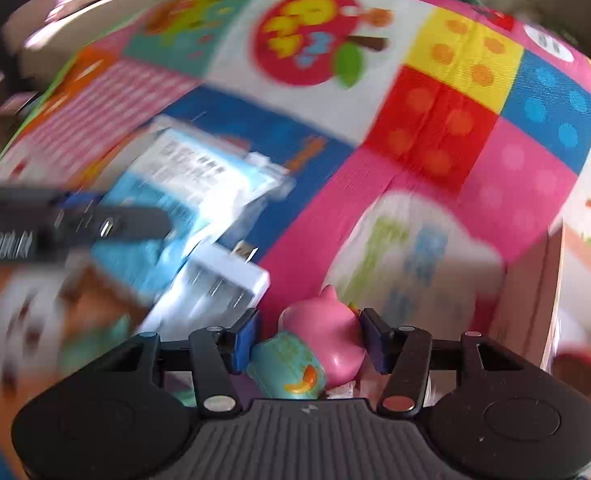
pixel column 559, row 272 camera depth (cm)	11.2
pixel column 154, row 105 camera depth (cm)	27.7
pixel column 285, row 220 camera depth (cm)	20.3
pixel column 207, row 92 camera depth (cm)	28.5
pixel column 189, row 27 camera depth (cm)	32.1
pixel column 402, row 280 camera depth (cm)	18.5
